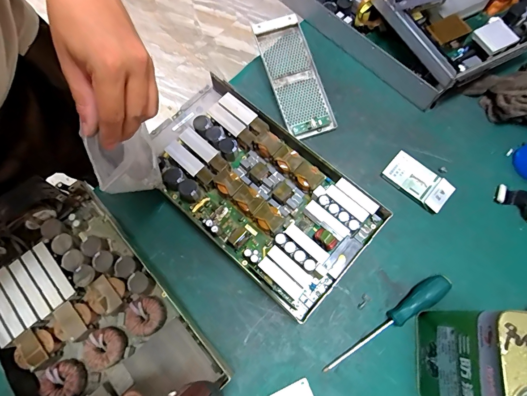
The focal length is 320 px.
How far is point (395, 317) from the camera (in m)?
0.429
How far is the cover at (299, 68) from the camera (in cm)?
56.7
